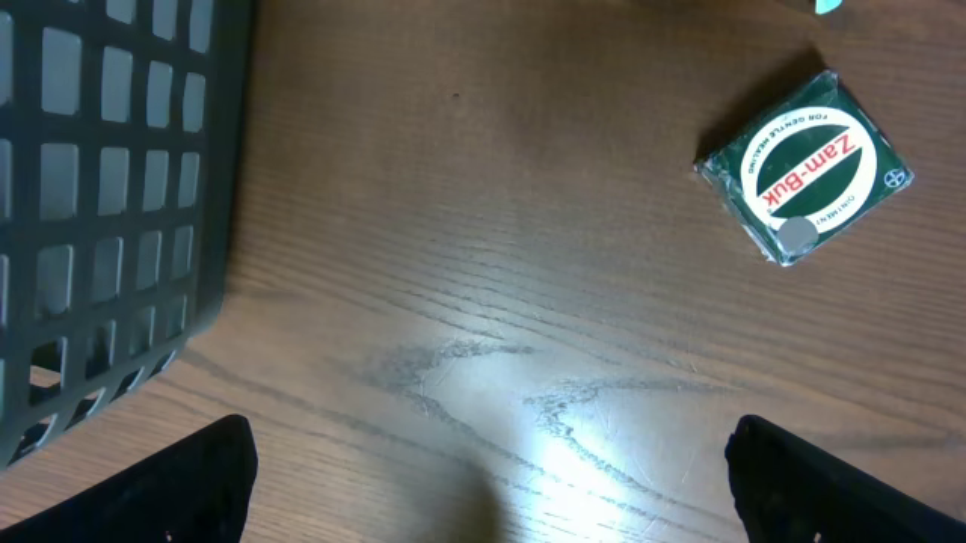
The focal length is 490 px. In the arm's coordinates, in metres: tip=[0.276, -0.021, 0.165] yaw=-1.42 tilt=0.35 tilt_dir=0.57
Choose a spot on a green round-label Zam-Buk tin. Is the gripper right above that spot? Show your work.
Green round-label Zam-Buk tin: pixel (809, 168)
Going straight down, the gripper lands at: (532, 289)
Offset right in the picture ≈ 0.123 m
Offset up in the picture ≈ 0.064 m
Picture right, in the arm's axes = (cos(yaw), sin(yaw)) = (cos(-1.42), sin(-1.42)) = (0.150, -0.989)
Picture up, in the arm's axes = (-sin(yaw), cos(yaw)) = (0.989, 0.150)
Move = offset right × picture right + offset up × picture up = 0.123 × (0.150, -0.989) + 0.064 × (0.989, 0.150) = (0.082, -0.112) m
New position = tip + move = (0.276, -0.021) + (0.082, -0.112) = (0.358, -0.133) m
Length of the move = √(0.082² + (-0.112)²) = 0.139 m
Lined up (within 0.02 m)? 0.139 ≥ 0.02, so no
